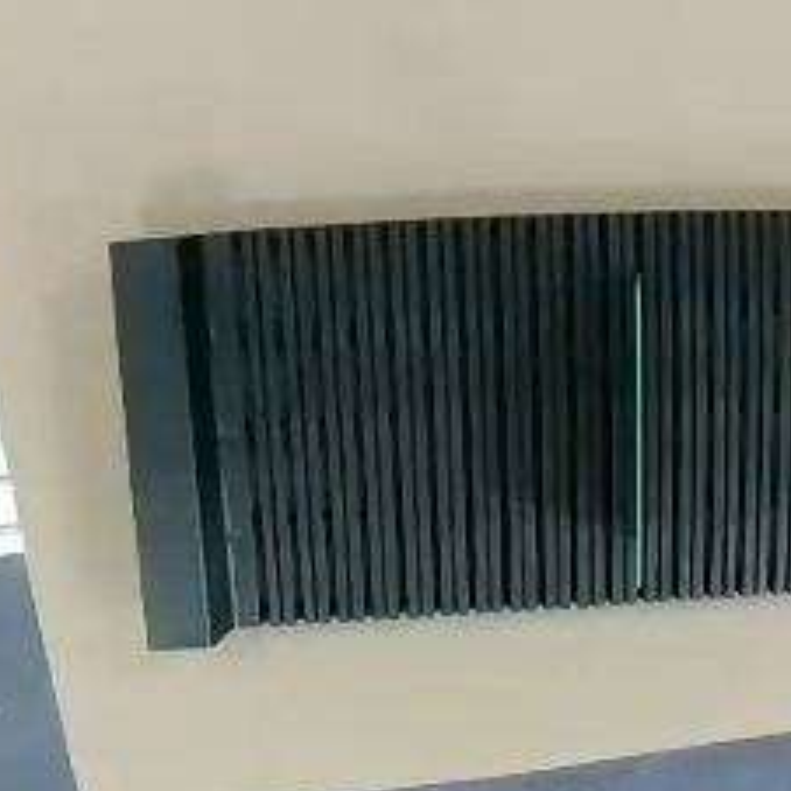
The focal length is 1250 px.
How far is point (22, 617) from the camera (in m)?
1.533
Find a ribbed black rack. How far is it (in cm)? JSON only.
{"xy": [393, 421], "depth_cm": 54.8}
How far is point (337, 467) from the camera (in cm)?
55.1
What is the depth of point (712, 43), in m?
0.522
